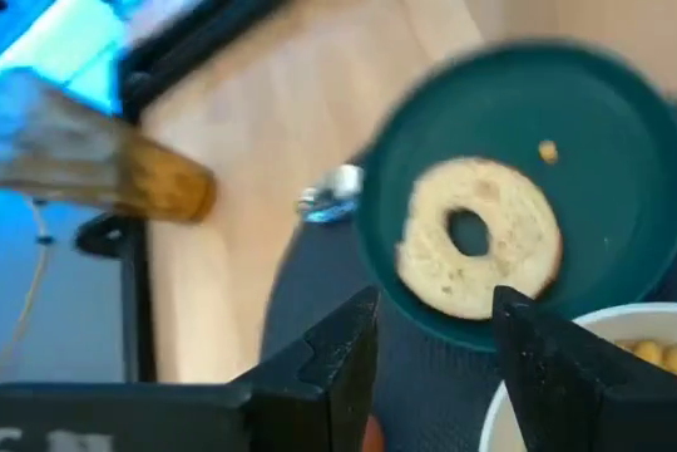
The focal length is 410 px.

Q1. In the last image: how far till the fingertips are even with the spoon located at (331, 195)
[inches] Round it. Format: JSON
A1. {"result_in": 8}

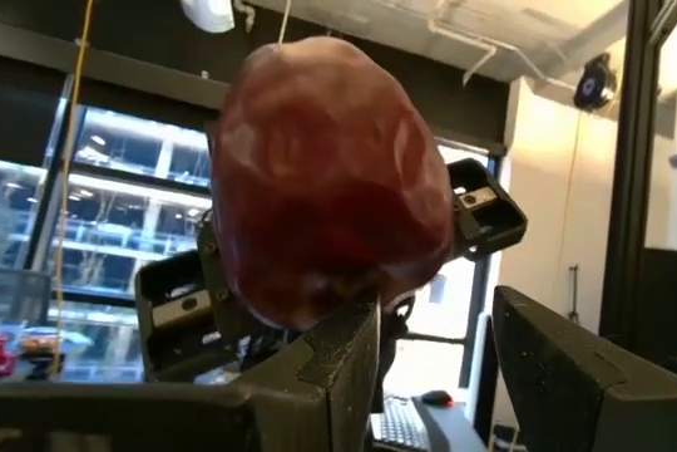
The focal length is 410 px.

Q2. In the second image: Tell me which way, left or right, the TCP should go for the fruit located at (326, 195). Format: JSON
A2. {"result": "left"}

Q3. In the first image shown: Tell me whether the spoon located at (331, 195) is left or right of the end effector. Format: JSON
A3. {"result": "left"}

